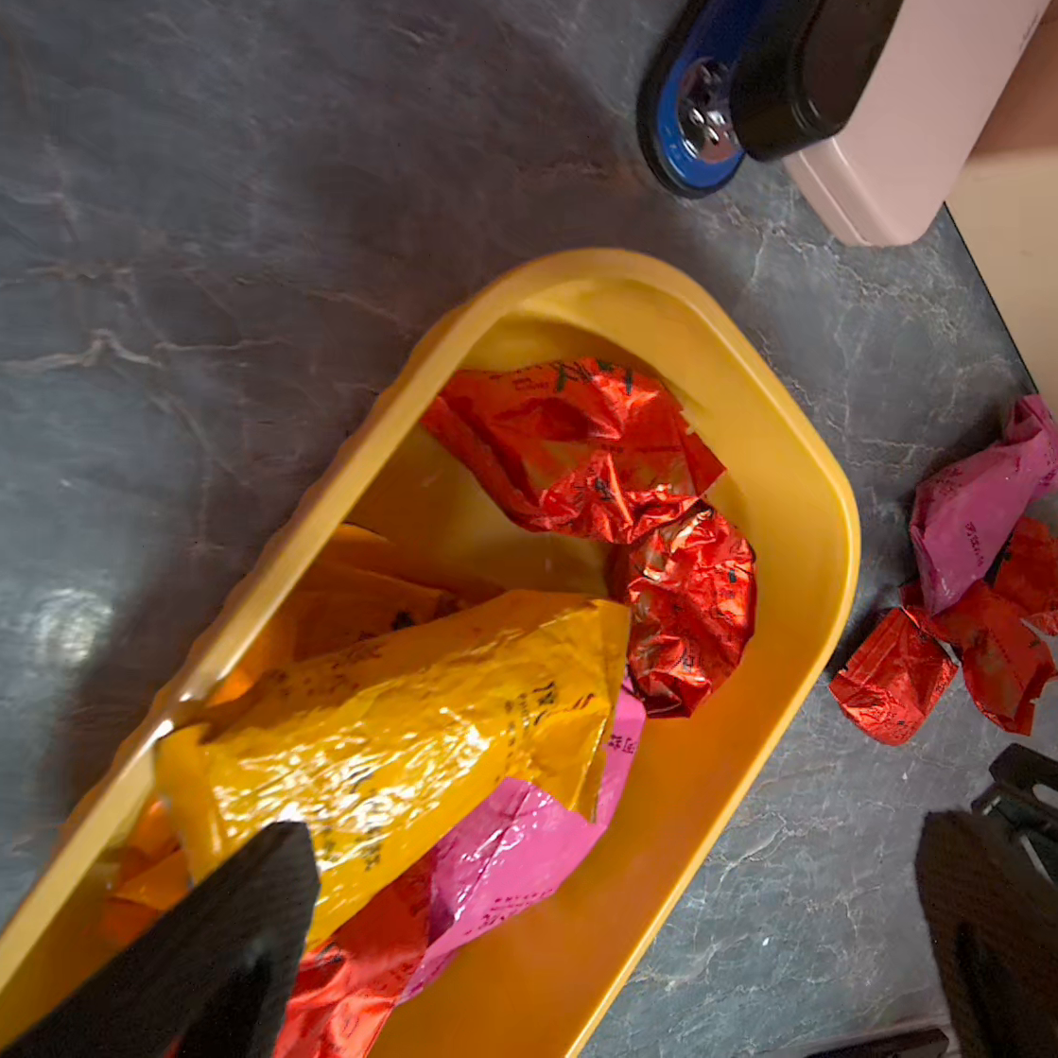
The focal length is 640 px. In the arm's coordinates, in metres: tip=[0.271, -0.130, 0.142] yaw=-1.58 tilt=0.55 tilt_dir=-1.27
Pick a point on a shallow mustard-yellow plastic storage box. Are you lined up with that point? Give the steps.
Shallow mustard-yellow plastic storage box: at (527, 993)
Going straight down, the gripper lands at: (482, 646)
Error right in the image ≈ 0.014 m
Error up in the image ≈ -0.144 m
Image right, in the arm's axes = (cos(yaw), sin(yaw)) = (cos(-1.58), sin(-1.58)) = (-0.009, -1.000)
Image up, in the arm's axes = (-sin(yaw), cos(yaw)) = (1.000, -0.009)
Move = error right * image right + error up * image up = 0.014 * (-0.009, -1.000) + (-0.144) * (1.000, -0.009) = (-0.144, -0.013) m
Goal = tip + move = (0.271, -0.130) + (-0.144, -0.013) = (0.127, -0.143) m
Length of the move = sqrt((-0.144)^2 + (-0.013)^2) = 0.145 m
Lined up (within 0.02 m)? 0.145 >= 0.02, so no
